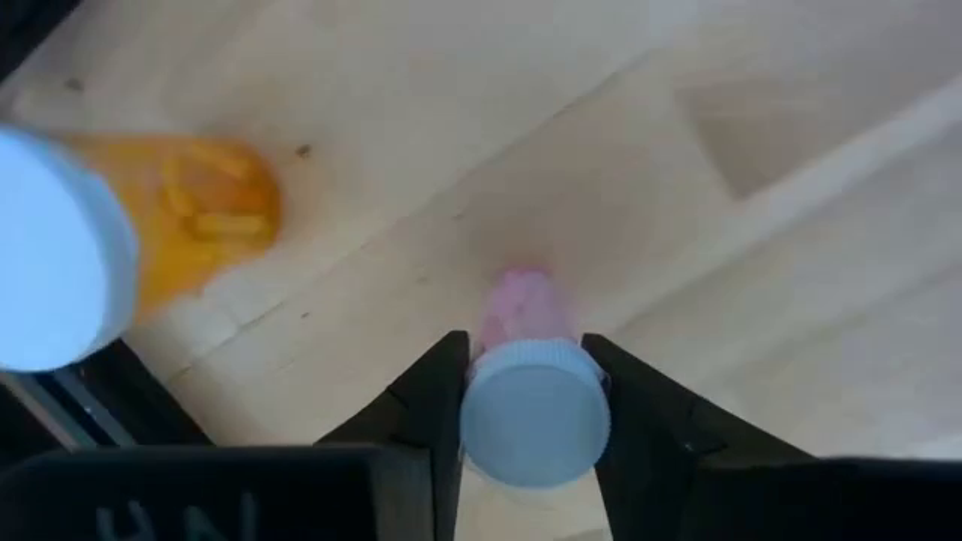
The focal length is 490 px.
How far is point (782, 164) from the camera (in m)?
0.127
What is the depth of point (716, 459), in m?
0.057
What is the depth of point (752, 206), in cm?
13.1
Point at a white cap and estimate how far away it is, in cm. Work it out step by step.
Location: (68, 239)
Edges: (69, 157), (69, 362)
Apparent size = 362 - 157 = 205 px
Physical size ≈ 3.7 cm
Distance = focal length × physical size / apparent size = 490 × 3.7 / 205 = 8.8 cm
